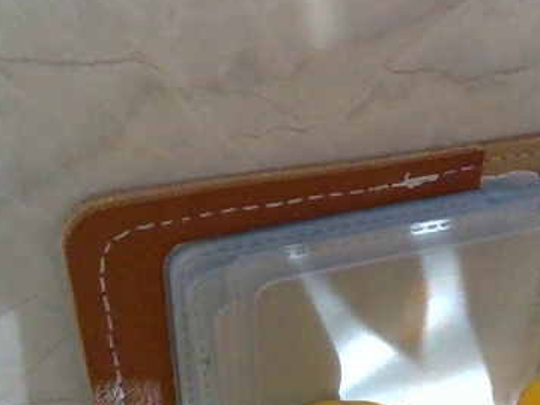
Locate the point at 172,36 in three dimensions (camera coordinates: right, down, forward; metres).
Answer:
(-0.010, -0.018, 0.065)

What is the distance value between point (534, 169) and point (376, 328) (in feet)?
0.117

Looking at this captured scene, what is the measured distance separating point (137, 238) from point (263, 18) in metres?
0.029

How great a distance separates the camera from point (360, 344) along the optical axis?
0.085 meters

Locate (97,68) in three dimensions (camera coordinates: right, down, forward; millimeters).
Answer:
(-18, -14, 64)

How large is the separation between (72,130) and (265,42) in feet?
0.076

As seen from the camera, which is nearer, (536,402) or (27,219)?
(27,219)

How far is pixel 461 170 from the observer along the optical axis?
8.3 cm

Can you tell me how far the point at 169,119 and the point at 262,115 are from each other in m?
0.011

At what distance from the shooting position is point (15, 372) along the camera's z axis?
0.257ft

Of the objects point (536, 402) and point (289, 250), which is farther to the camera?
point (536, 402)

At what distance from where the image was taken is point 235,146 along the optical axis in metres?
0.073

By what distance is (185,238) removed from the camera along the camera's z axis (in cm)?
7.3

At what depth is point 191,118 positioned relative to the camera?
70 mm

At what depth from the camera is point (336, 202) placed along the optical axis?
0.078 meters

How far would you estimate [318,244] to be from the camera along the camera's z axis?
0.249ft

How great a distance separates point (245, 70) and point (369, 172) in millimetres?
21

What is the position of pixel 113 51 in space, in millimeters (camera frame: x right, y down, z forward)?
(-16, -16, 64)

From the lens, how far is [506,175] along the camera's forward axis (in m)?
0.087
